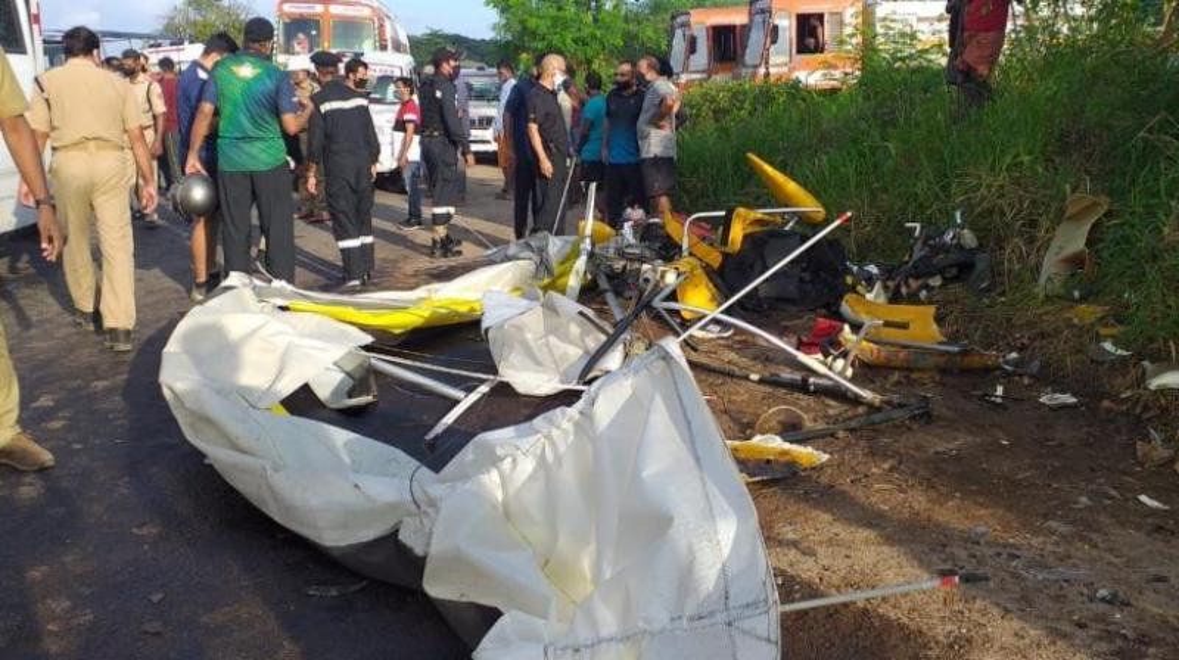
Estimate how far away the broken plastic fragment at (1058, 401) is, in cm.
511.3
